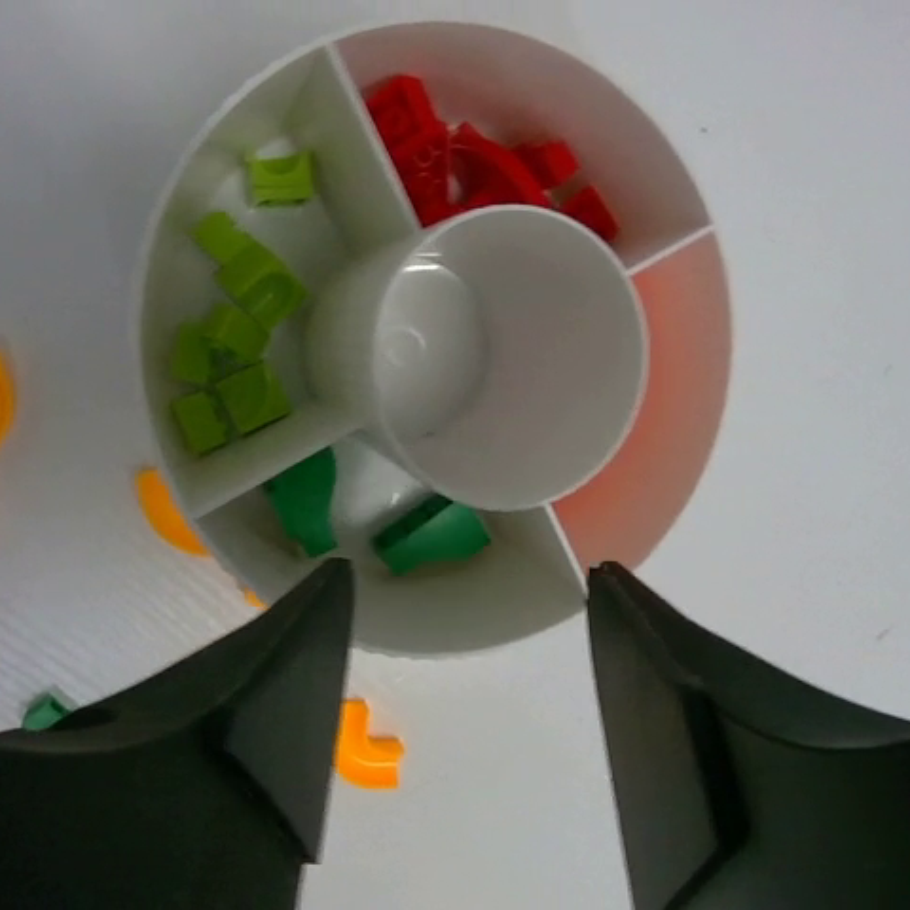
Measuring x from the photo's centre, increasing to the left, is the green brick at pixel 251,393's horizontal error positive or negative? positive
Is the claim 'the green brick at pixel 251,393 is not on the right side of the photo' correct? yes
